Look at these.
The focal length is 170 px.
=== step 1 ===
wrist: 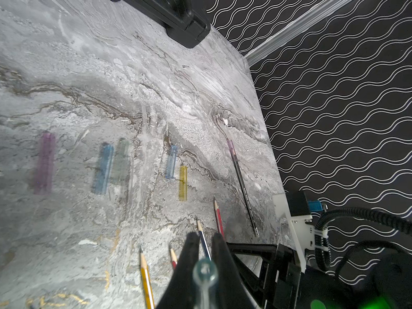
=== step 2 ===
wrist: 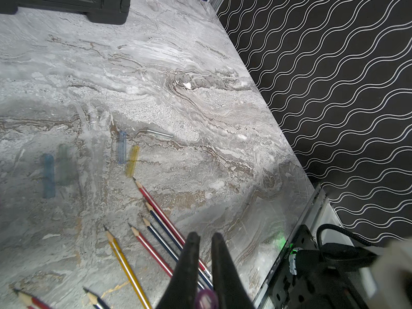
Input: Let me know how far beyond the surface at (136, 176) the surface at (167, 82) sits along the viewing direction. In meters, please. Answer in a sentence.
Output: The surface at (167, 82) is more remote from the camera than the surface at (136, 176) by 0.099 metres.
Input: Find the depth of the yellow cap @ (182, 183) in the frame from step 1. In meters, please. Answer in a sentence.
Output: Seen from the camera, the yellow cap @ (182, 183) in the frame from step 1 lies at a depth of 0.250 metres.
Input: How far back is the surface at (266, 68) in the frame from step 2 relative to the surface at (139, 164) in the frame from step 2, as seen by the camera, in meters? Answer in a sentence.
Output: The difference in camera distance, the surface at (266, 68) in the frame from step 2 minus the surface at (139, 164) in the frame from step 2, is 0.317 metres.
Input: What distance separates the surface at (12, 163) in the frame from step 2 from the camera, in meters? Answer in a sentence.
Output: The camera depth at the surface at (12, 163) in the frame from step 2 is 0.190 metres.
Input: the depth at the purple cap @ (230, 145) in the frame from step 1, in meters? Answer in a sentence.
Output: Seen from the camera, the purple cap @ (230, 145) in the frame from step 1 lies at a depth of 0.385 metres.
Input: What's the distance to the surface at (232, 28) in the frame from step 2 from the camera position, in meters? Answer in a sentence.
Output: The camera depth at the surface at (232, 28) in the frame from step 2 is 0.631 metres.
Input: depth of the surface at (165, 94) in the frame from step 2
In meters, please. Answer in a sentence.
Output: The depth of the surface at (165, 94) in the frame from step 2 is 0.340 metres.
